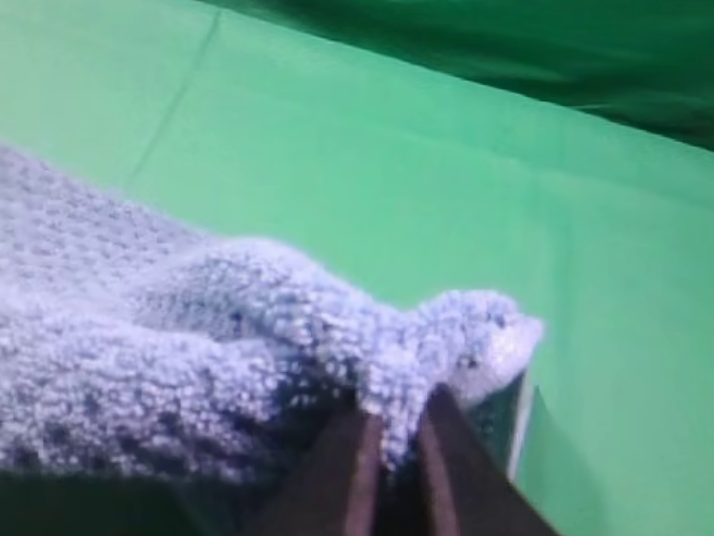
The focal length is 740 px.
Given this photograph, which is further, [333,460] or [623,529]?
[623,529]

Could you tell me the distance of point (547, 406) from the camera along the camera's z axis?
38.5cm

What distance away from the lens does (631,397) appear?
0.387 metres

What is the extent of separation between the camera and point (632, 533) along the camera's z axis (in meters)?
0.361

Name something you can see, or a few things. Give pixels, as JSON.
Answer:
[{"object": "towel", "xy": [142, 332]}]

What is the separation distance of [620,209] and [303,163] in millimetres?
191

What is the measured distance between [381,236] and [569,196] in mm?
116

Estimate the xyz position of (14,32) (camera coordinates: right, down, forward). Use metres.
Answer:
(-0.220, -0.152, 0.482)

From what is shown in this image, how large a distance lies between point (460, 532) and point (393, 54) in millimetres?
455

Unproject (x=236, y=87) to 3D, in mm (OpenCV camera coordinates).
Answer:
(-76, -114, 466)

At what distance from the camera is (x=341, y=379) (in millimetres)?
116

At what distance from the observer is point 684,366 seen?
1.293 ft

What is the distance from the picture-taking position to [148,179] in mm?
439

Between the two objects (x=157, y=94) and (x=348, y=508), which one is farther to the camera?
(x=157, y=94)

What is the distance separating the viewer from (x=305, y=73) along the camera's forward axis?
471 mm

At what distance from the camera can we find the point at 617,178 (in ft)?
1.446

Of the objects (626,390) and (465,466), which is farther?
(626,390)

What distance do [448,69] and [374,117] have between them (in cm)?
8.1
